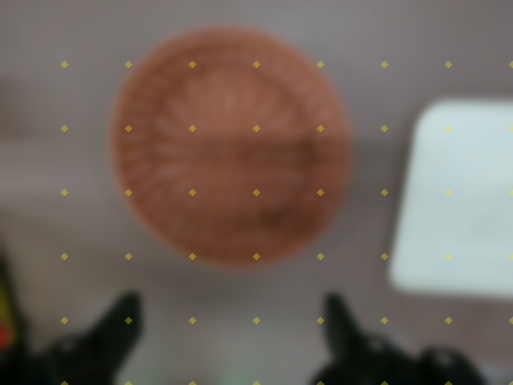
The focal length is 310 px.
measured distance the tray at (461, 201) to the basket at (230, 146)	314 mm
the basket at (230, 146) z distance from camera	407 mm
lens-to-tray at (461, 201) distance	412 mm
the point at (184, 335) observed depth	546 mm
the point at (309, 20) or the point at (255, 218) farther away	the point at (255, 218)
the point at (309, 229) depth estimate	393 mm
